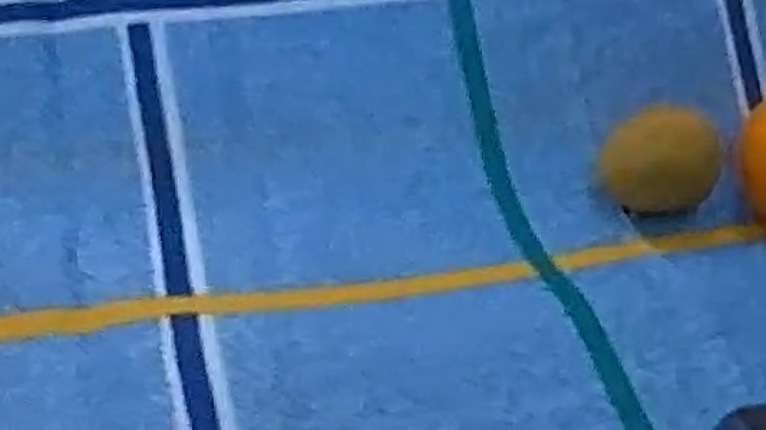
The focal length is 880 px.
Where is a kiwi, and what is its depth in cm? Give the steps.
Position in the image: (659, 159)
Opposite edges: (655, 215), (664, 104)
Size in the image = sqrt((664 - 655)^2 + (215 - 104)^2) = 111 px
Real size ≈ 2.6 cm
Distance = focal length * real size / size in the image = 880 * 2.6 / 111 = 20.6 cm
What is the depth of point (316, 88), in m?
0.209
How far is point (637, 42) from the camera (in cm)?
21.7
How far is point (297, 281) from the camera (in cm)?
18.8
